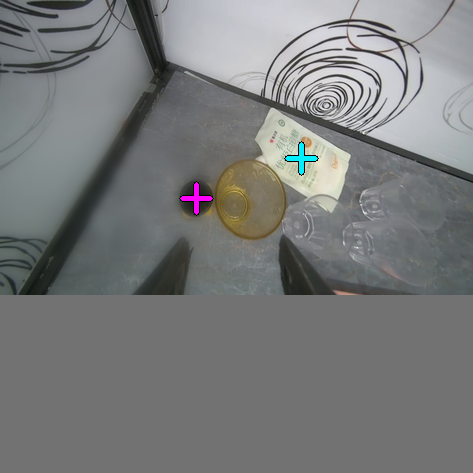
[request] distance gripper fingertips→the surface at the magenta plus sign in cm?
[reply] 12.6 centimeters
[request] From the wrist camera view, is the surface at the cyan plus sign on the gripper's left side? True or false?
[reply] False
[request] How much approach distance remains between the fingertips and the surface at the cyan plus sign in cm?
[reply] 24.9 centimeters
